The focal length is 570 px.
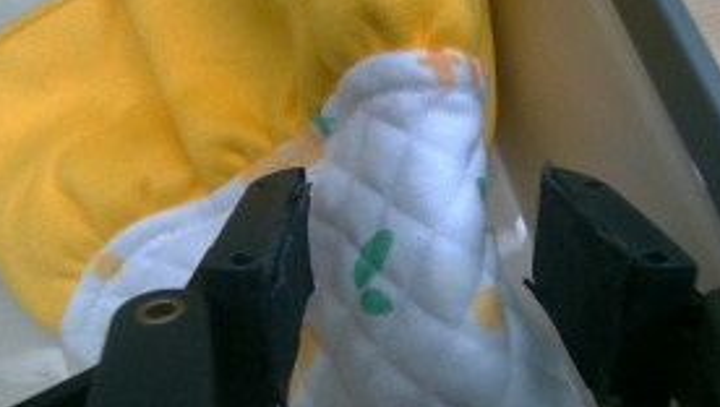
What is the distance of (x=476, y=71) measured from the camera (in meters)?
0.090

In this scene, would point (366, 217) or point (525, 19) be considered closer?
point (366, 217)

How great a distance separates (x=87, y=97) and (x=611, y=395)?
136 millimetres

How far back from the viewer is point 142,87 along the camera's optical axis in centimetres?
14.4

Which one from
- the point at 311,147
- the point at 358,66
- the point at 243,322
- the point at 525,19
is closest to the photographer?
the point at 243,322

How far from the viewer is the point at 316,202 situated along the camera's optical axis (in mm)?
97

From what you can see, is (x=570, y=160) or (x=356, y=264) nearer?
(x=356, y=264)

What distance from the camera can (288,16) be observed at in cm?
10.6

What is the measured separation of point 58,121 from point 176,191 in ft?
0.133

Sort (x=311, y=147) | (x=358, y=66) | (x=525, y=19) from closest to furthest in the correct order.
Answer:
(x=358, y=66), (x=311, y=147), (x=525, y=19)

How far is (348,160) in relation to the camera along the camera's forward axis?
10.2 cm

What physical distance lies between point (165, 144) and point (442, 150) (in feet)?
0.254

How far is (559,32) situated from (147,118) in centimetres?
10.2

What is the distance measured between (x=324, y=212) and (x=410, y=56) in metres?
0.029

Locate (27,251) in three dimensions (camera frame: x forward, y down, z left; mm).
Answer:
(139, 12, 82)

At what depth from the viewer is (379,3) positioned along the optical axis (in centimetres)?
9.0

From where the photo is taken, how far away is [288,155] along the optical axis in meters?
0.121

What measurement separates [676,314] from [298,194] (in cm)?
6.0

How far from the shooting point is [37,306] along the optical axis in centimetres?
14.3

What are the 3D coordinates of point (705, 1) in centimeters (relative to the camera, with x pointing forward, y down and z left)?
(20.5, -7.5, -12.9)

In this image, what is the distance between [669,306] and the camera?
2.79 inches

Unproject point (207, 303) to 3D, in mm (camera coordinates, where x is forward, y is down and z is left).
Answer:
(70, 12, 19)

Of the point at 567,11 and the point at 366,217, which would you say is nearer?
the point at 366,217
